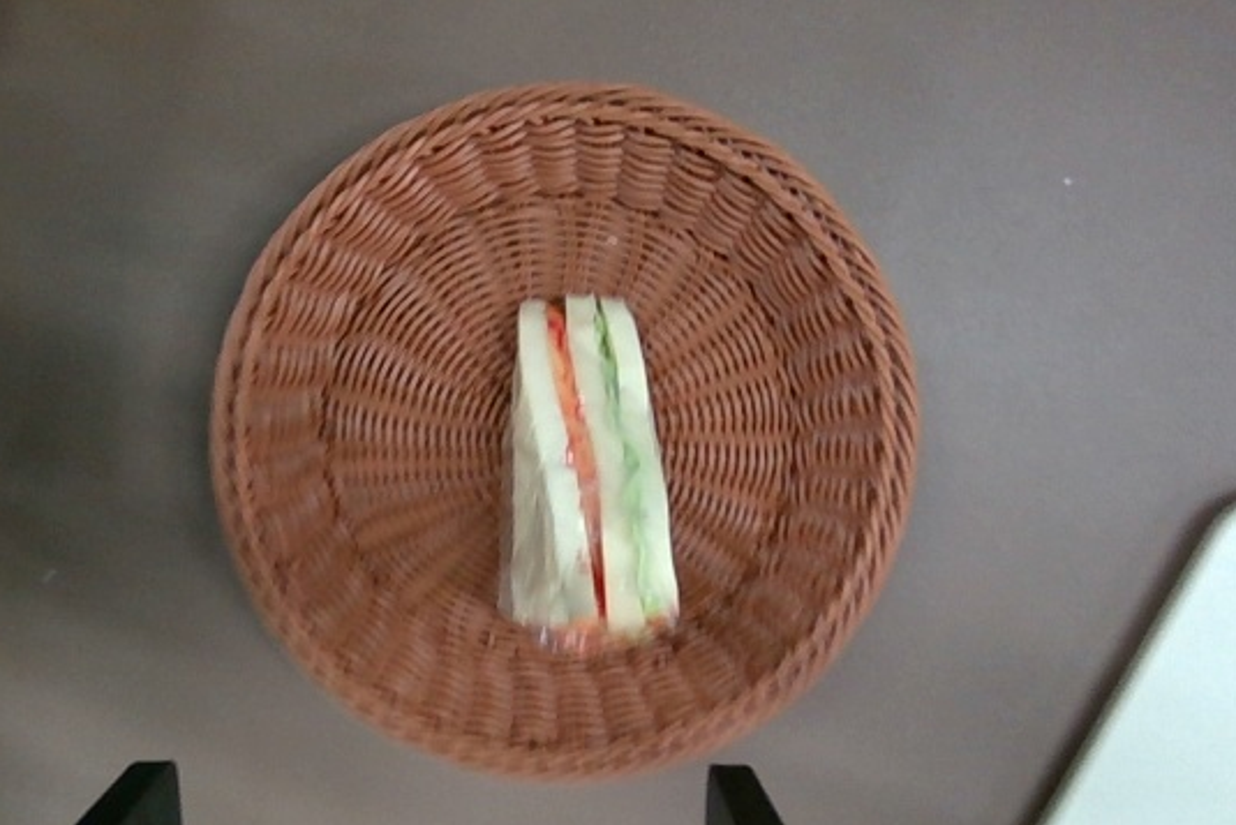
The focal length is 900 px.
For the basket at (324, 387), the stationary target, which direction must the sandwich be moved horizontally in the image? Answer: left
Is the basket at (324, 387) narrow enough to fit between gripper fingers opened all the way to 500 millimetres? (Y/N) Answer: Y
